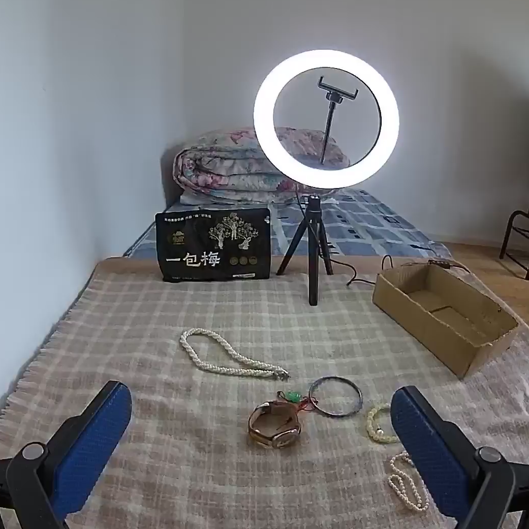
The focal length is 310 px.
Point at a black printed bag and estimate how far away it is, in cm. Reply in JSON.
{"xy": [214, 245], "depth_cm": 62.7}
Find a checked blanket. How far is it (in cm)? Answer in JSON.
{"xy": [207, 509], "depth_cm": 25.4}
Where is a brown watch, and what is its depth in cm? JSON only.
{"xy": [274, 426], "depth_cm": 34.7}
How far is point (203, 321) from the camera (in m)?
0.53
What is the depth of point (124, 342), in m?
0.47
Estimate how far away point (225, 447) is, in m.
0.32
